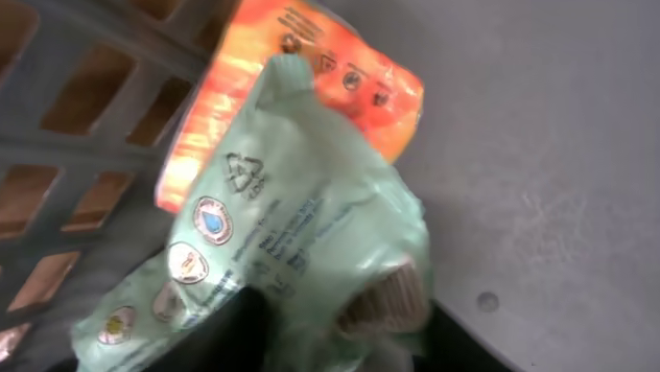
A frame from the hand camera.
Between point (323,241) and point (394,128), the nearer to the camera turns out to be point (323,241).
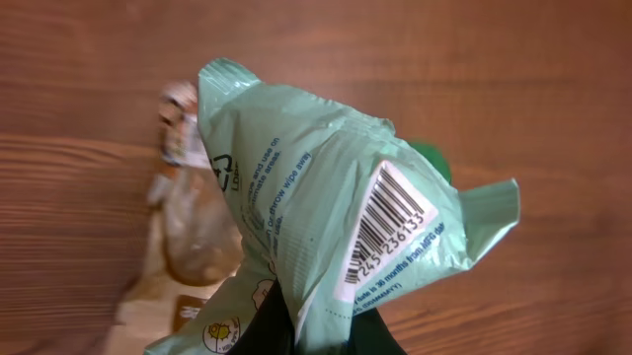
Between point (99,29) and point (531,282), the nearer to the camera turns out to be point (99,29).
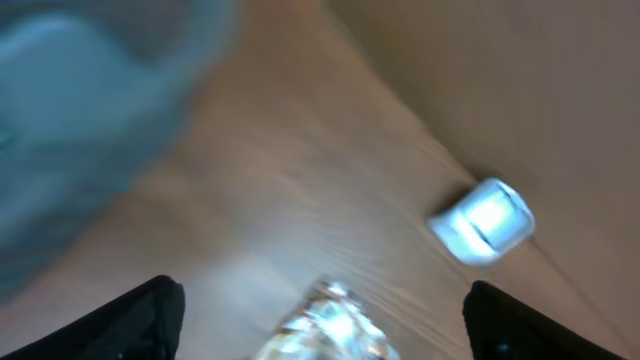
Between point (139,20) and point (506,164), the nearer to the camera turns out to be point (139,20).
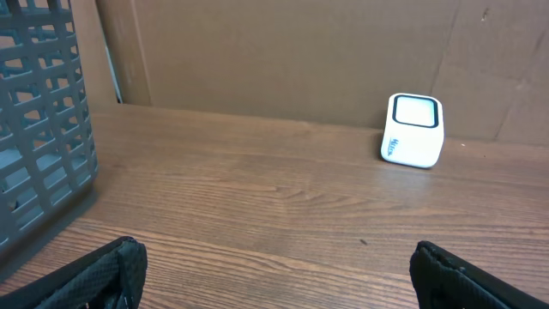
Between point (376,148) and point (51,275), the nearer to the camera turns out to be point (51,275).
